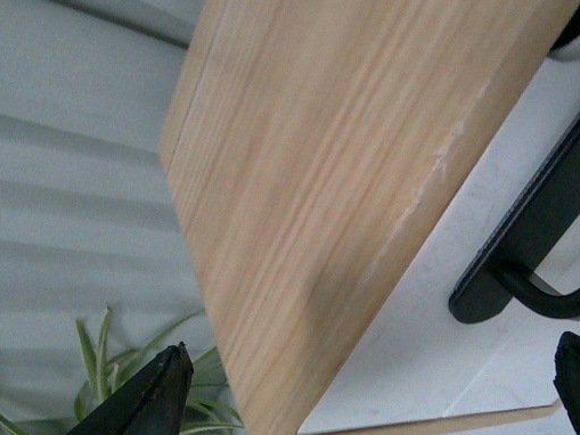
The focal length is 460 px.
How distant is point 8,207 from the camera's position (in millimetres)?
391

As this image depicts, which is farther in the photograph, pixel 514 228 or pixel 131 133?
pixel 131 133

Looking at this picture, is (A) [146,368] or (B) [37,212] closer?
(A) [146,368]

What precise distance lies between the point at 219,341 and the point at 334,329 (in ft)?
0.271

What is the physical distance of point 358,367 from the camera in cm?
14.6

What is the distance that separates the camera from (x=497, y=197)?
125 mm

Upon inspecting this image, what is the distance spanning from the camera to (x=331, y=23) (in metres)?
0.167

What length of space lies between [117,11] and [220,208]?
0.207 m

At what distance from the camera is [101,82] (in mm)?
354

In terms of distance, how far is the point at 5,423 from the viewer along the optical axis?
19.04 inches

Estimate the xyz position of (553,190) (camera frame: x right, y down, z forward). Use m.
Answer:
(0.076, -0.008, 0.127)

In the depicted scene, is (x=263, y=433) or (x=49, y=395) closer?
(x=263, y=433)

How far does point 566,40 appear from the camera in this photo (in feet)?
0.349

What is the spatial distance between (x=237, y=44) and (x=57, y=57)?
0.533 feet

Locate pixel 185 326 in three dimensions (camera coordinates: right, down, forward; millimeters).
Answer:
(-124, 129, 540)

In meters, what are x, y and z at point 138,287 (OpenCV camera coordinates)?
(-0.160, 0.075, 0.489)

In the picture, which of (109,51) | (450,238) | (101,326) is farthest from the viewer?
(101,326)

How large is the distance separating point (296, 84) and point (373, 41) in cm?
4.5

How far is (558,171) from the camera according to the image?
12.3 centimetres

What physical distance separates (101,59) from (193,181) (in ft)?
0.481

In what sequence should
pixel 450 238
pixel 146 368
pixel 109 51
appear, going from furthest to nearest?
1. pixel 109 51
2. pixel 450 238
3. pixel 146 368

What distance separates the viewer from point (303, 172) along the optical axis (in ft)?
0.535

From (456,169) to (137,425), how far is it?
9.1 centimetres
